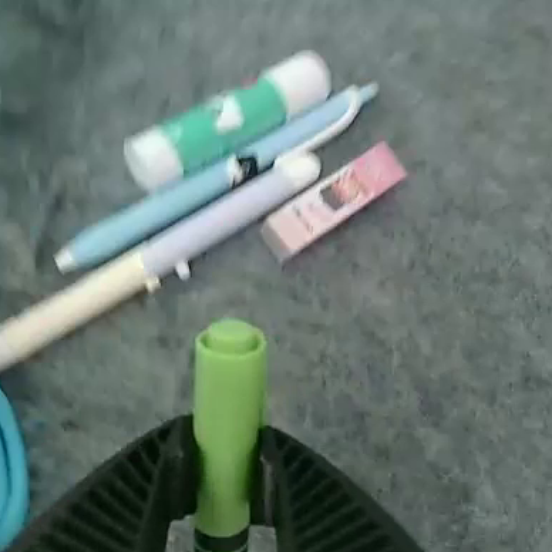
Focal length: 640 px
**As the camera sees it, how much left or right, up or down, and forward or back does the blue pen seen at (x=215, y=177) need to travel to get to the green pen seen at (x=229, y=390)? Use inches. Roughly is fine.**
0 to the right, 3 down, 4 back

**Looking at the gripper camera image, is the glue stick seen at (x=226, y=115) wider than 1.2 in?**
no

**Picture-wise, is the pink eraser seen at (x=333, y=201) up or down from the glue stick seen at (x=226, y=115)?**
down

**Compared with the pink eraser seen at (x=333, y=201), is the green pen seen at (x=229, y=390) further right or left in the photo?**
left

